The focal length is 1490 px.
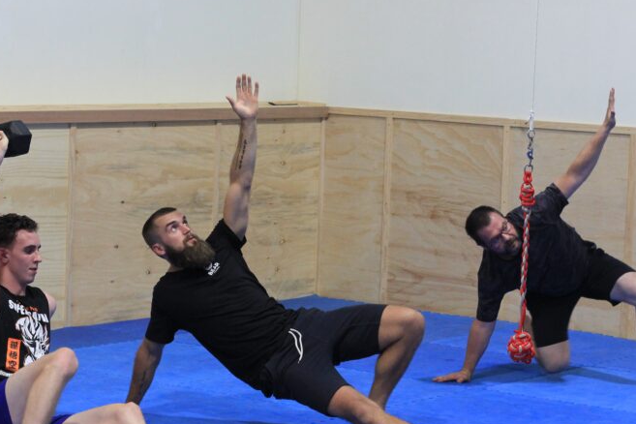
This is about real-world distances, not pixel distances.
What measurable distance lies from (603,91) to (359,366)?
2.33m

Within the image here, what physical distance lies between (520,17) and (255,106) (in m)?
3.25

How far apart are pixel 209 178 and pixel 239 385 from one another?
227 cm

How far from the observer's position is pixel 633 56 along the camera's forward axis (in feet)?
27.7

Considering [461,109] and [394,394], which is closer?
[394,394]

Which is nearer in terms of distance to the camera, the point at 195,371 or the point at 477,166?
the point at 195,371

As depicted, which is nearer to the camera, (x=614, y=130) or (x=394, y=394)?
(x=394, y=394)

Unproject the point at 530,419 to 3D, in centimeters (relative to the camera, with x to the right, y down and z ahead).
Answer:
(91, 89, 637)

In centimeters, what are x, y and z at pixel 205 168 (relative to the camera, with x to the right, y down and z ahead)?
(-67, -26, 889)

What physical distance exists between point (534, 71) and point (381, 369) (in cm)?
327

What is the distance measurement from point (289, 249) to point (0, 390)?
15.3 feet

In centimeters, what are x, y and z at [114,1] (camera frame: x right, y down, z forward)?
(-118, -122, 865)

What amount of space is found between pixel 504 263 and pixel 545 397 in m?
0.68

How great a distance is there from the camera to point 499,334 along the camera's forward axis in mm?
8481

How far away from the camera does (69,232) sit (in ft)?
26.9

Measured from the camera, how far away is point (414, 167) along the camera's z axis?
364 inches

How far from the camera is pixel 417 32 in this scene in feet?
30.6

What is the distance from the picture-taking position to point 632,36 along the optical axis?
8.45 m

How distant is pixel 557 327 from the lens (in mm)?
7358

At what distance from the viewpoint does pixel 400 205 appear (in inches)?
368

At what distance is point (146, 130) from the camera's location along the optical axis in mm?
8566
